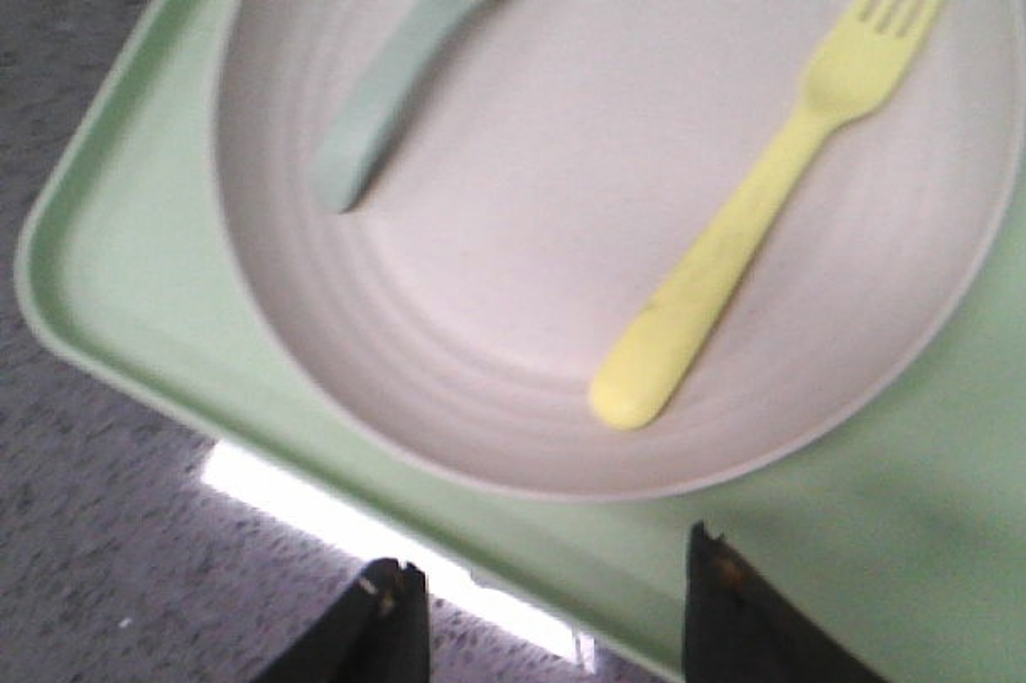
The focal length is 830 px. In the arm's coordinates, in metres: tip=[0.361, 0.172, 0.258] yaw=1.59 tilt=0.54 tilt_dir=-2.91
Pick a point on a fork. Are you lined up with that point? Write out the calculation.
Fork: pixel (856, 68)
Spot straight below the gripper: (609, 566)
Gap right in the image ≈ 0.078 m
Gap up in the image ≈ 0.145 m
Image right, in the arm's axes = (cos(yaw), sin(yaw)) = (cos(1.59), sin(1.59)) = (-0.019, 1.000)
Image up, in the arm's axes = (-sin(yaw), cos(yaw)) = (-1.000, -0.019)
Move = gap right · image right + gap up · image up = 0.078 · (-0.019, 1.000) + 0.145 · (-1.000, -0.019) = (-0.146, 0.075) m
Goal = tip + move = (0.361, 0.172) + (-0.146, 0.075) = (0.215, 0.247) m
Distance to move = √((-0.146)² + 0.075²) = 0.164 m
Lined up (within 0.02 m)? 0.164 ≥ 0.02, so no
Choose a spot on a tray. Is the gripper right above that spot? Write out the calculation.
Tray: pixel (920, 530)
Spot straight below the gripper: (609, 566)
Gap right in the image ≈ 0.089 m
Gap up in the image ≈ 0.009 m
Image right, in the arm's axes = (cos(yaw), sin(yaw)) = (cos(1.59), sin(1.59)) = (-0.019, 1.000)
Image up, in the arm's axes = (-sin(yaw), cos(yaw)) = (-1.000, -0.019)
Move = gap right · image right + gap up · image up = 0.089 · (-0.019, 1.000) + 0.009 · (-1.000, -0.019) = (-0.011, 0.089) m
Goal = tip + move = (0.361, 0.172) + (-0.011, 0.089) = (0.350, 0.261) m
Distance to move = √((-0.011)² + 0.089²) = 0.090 m
Lined up (within 0.02 m)? 0.090 ≥ 0.02, so no
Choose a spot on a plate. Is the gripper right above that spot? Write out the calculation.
Plate: pixel (579, 135)
Spot straight below the gripper: (609, 566)
Gap right in the image ≈ -0.004 m
Gap up in the image ≈ 0.132 m
Image right, in the arm's axes = (cos(yaw), sin(yaw)) = (cos(1.59), sin(1.59)) = (-0.019, 1.000)
Image up, in the arm's axes = (-sin(yaw), cos(yaw)) = (-1.000, -0.019)
Move = gap right · image right + gap up · image up = -0.004 · (-0.019, 1.000) + 0.132 · (-1.000, -0.019) = (-0.132, -0.007) m
Goal = tip + move = (0.361, 0.172) + (-0.132, -0.007) = (0.229, 0.165) m
Distance to move = √((-0.132)² + (-0.007)²) = 0.132 m
Lined up (within 0.02 m)? 0.132 ≥ 0.02, so no
